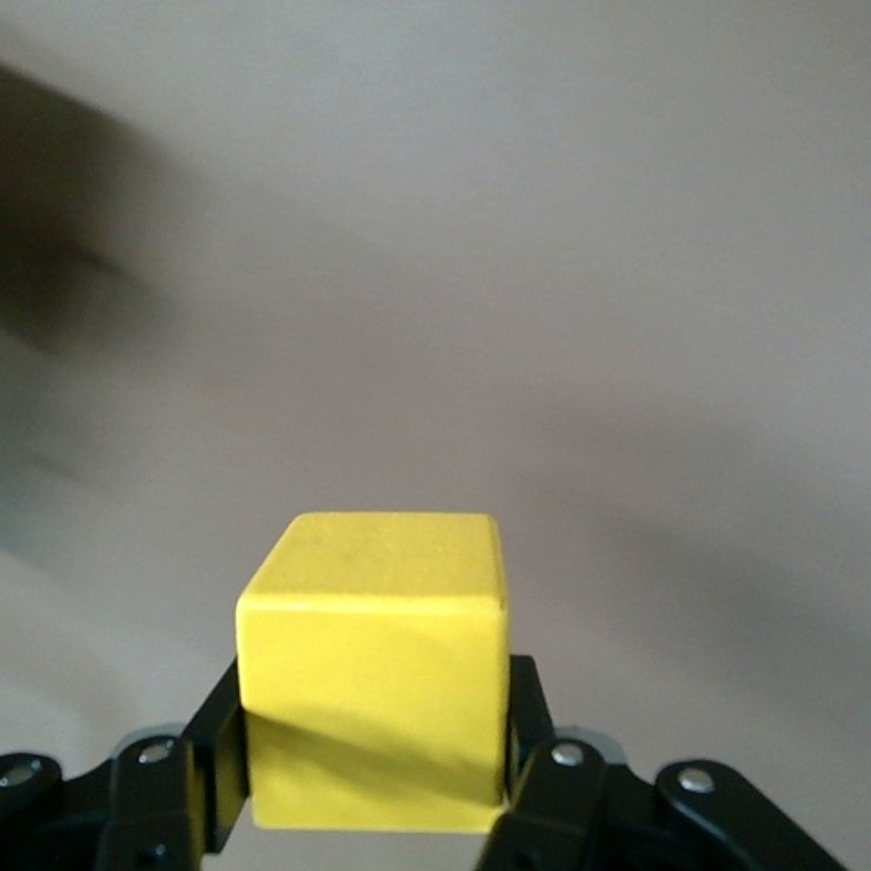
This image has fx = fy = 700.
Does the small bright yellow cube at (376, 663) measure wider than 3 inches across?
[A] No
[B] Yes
A
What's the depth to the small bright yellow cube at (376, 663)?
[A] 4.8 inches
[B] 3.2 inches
A
